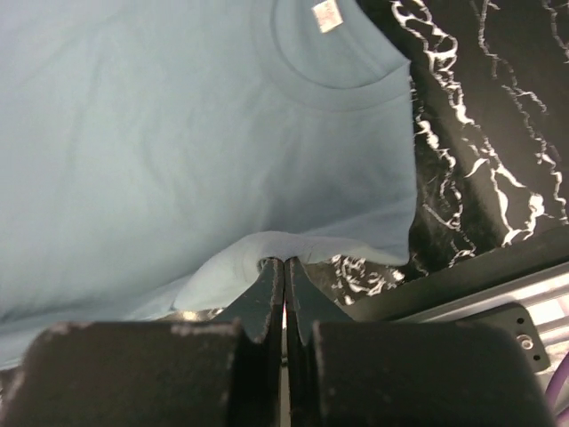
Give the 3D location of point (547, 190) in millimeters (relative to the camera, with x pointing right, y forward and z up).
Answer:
(237, 315, 24)

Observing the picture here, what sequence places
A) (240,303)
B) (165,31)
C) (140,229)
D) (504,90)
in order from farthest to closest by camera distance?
(140,229) → (165,31) → (504,90) → (240,303)

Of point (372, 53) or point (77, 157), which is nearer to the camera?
point (372, 53)

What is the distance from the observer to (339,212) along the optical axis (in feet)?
1.17

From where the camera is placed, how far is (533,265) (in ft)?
1.07

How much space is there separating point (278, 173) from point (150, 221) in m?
0.16

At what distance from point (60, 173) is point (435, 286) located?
450mm

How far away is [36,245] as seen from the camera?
1.469ft

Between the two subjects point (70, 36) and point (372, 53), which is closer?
point (372, 53)

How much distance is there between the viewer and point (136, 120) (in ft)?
1.28

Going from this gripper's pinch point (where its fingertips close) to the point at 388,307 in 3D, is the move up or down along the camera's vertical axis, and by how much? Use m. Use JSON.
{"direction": "down", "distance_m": 0.075}

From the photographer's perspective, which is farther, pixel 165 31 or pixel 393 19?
pixel 165 31

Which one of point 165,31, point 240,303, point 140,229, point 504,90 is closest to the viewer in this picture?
point 240,303

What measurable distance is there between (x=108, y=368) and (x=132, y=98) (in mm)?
415

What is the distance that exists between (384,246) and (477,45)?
0.20 meters

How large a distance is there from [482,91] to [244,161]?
23.7 centimetres

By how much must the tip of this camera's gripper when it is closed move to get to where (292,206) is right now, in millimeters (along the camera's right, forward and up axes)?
(7, 219, 30)

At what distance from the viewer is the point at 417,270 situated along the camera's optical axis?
0.35m

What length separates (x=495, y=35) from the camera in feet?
0.99

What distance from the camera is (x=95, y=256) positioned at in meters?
0.43

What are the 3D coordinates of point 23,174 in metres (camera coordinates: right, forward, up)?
(-0.334, 0.434, 0.054)

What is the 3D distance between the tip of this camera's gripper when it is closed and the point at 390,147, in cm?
23.1

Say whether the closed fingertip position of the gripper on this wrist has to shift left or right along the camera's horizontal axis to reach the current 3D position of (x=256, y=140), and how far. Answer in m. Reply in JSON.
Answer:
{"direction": "left", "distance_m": 0.031}

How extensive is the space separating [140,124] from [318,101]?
20.2 cm

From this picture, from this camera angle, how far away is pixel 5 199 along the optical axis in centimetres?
44.7

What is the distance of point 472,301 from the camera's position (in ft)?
1.13

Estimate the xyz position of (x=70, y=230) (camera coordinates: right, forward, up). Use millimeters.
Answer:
(-272, 432, -17)
